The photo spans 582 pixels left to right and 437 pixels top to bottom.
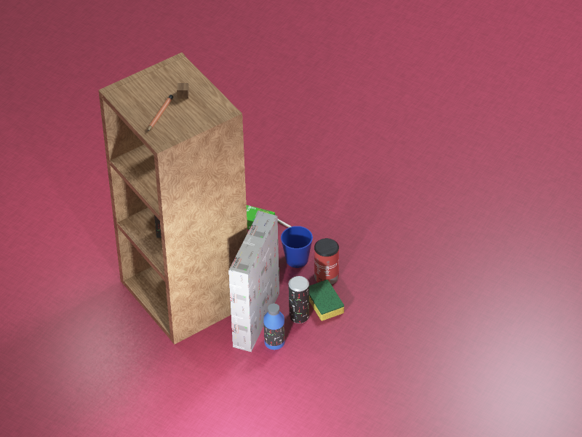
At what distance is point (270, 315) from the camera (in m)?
4.876

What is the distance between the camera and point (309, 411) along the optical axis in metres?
4.809

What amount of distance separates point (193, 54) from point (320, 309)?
3.663ft

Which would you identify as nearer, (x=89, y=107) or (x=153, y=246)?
(x=153, y=246)

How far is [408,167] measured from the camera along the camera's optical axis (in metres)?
5.411

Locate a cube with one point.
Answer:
(182, 90)

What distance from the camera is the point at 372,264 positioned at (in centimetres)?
515.5

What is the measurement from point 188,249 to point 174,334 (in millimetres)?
293

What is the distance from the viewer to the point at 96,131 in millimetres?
5530

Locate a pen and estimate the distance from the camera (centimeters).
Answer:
[160,112], 455.2 centimeters

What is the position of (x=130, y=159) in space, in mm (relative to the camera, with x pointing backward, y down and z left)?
(-4780, -149, 402)

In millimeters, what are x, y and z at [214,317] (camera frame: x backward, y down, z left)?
(-4999, 258, 199)

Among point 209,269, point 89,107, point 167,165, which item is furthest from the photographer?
point 89,107

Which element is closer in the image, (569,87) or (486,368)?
(486,368)

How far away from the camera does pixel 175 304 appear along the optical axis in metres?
4.865

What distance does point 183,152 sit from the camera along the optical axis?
4522mm

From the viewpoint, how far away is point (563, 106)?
5.577 m

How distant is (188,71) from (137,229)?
0.486 m

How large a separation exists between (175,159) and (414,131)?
1.180 m
